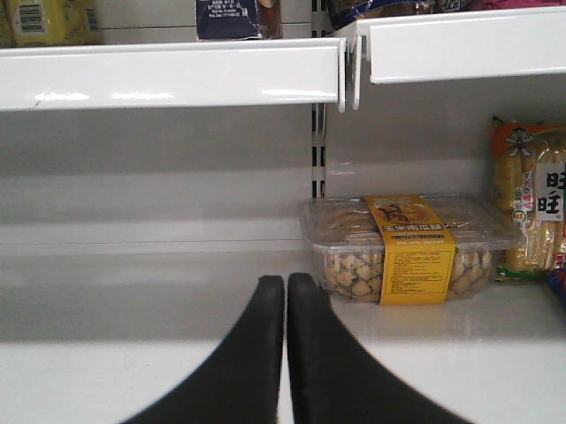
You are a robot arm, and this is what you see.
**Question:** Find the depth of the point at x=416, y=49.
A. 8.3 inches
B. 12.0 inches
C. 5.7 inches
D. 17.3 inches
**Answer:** A.

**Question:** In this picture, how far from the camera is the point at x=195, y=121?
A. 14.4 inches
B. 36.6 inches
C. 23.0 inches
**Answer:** C.

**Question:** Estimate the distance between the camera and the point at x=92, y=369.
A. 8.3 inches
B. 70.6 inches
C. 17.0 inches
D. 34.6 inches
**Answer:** C.

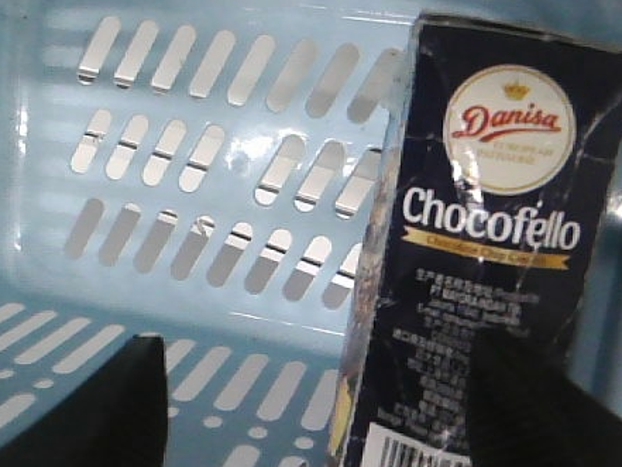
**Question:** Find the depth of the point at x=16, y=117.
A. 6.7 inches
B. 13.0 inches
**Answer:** B.

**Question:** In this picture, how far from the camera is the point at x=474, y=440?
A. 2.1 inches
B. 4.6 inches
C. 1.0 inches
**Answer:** B.

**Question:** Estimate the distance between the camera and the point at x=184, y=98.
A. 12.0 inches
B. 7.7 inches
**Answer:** A.

